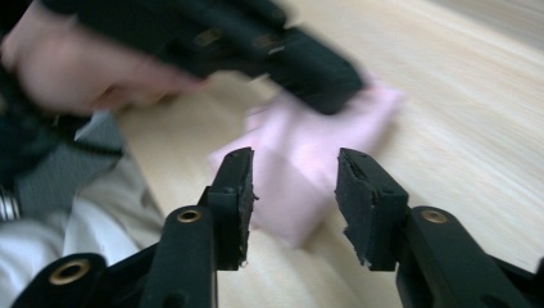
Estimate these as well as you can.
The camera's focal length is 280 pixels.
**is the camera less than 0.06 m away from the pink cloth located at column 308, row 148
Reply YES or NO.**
NO

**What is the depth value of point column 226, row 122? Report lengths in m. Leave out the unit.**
0.178

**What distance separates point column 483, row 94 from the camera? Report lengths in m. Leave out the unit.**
0.135

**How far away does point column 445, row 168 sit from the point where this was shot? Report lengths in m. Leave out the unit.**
0.127

